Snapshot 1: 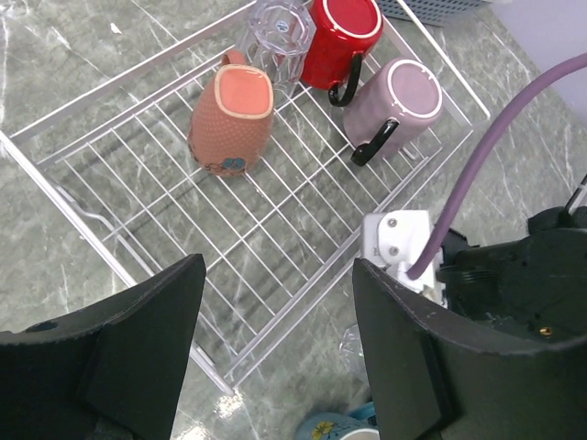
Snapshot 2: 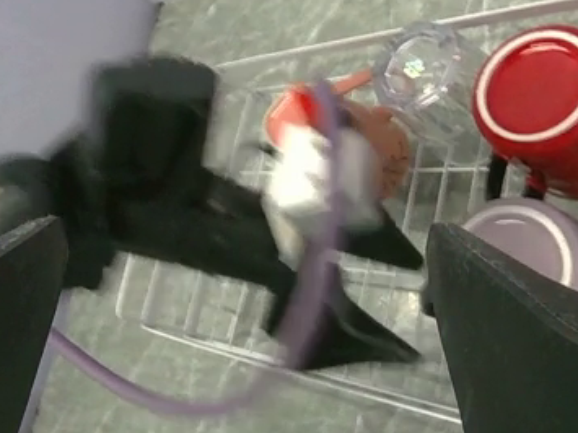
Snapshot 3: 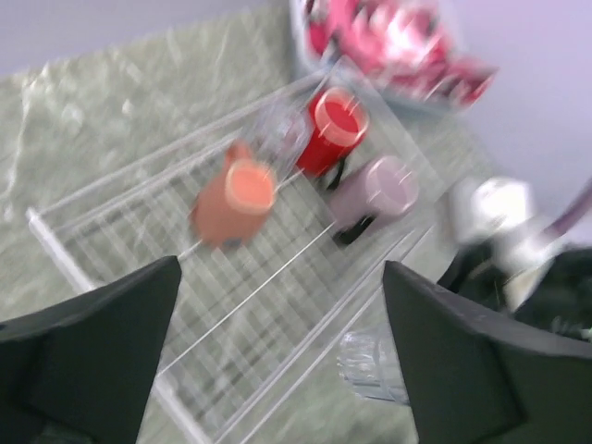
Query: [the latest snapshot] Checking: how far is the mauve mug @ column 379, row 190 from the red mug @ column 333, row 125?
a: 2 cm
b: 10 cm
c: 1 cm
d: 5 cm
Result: b
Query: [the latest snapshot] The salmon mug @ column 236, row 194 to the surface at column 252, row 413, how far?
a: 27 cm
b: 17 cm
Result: a
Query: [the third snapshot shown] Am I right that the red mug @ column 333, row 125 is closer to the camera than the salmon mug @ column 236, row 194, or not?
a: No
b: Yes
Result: a
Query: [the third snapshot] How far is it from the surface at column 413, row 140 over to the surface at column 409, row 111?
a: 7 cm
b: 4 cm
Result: a
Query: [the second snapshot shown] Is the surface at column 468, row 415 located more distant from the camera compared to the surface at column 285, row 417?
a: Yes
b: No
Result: b
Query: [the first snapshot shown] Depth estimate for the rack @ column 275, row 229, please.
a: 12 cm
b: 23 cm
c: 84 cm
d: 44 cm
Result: d
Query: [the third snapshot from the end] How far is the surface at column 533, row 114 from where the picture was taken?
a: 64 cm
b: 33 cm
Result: a
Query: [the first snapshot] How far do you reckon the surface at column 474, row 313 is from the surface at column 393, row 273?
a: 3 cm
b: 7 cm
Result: b
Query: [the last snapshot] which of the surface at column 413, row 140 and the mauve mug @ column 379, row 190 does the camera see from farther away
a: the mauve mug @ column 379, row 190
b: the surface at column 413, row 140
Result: b
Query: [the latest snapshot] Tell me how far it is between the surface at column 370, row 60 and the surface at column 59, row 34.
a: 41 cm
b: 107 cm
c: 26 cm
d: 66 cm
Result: a
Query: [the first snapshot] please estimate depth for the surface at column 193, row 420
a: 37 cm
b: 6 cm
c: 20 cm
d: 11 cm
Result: a
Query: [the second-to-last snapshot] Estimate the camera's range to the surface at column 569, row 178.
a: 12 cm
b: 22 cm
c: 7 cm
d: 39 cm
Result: d
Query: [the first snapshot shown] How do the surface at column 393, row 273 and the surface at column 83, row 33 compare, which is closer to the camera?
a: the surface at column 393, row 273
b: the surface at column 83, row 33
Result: a
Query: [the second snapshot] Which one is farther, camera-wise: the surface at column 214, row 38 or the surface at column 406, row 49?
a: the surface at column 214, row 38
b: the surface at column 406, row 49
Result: a
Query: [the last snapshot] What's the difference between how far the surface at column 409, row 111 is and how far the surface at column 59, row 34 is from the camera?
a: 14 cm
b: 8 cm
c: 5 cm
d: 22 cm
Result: d
